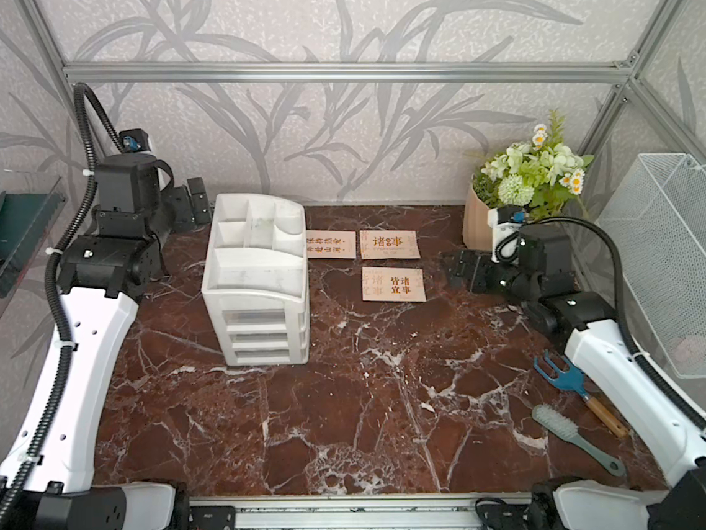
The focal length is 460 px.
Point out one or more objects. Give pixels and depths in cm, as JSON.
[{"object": "pink object in basket", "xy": [683, 351], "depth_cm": 73.2}, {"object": "green cloth", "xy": [11, 230], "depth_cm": 75.2}]
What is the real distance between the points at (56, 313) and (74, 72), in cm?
71.5
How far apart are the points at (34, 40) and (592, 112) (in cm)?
120.1
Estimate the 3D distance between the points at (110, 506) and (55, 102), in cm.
85.1
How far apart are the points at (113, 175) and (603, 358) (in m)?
0.577
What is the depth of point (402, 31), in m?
0.923
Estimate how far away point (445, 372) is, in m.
0.936
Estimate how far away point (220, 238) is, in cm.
87.5
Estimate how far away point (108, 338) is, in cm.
44.9
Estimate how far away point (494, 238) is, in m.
0.730
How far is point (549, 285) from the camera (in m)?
0.616
